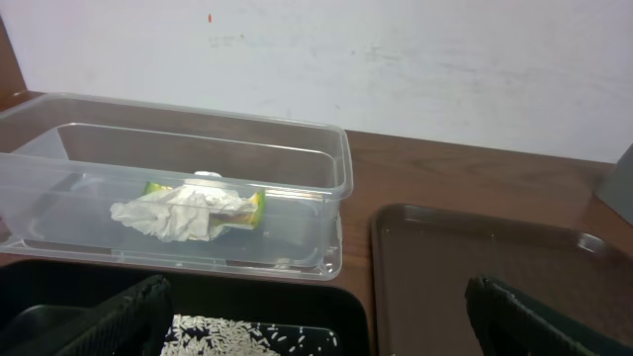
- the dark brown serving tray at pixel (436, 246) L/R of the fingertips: right
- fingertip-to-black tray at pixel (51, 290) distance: 258 mm
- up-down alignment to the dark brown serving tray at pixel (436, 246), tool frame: 156 mm down
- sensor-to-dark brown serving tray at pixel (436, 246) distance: 362 mm
